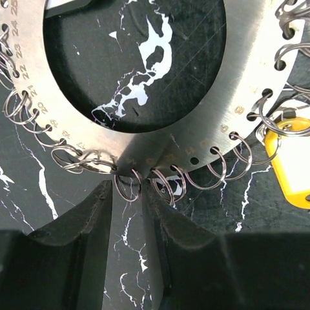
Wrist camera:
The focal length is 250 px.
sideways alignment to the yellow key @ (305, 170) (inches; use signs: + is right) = +3.2
